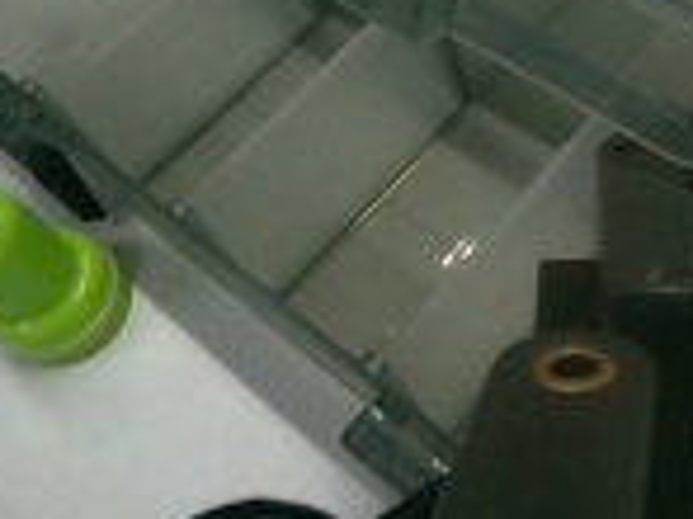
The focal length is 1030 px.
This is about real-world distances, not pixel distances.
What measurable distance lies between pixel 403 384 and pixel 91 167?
8.2 centimetres

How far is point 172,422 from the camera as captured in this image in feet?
0.718

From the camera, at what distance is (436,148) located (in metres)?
0.226

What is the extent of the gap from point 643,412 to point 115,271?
17.8 cm

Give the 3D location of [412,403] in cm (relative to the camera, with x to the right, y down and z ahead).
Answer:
(1.0, 2.1, 15.4)

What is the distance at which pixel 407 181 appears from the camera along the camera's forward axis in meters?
0.225

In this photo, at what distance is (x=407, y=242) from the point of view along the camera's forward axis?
218 millimetres

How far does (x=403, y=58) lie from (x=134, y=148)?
2.66 inches

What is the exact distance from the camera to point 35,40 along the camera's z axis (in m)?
0.262

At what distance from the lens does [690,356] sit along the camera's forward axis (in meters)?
0.076

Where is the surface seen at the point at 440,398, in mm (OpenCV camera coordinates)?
(14, 20, 154)

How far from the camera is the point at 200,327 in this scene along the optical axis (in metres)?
0.227

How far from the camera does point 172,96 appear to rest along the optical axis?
23.7 centimetres

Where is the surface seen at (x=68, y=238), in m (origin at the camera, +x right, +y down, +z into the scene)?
(-0.054, -0.005, 0.226)

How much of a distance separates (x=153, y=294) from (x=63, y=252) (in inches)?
0.87

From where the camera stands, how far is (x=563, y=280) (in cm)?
8.9

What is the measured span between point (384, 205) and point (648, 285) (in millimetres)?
149
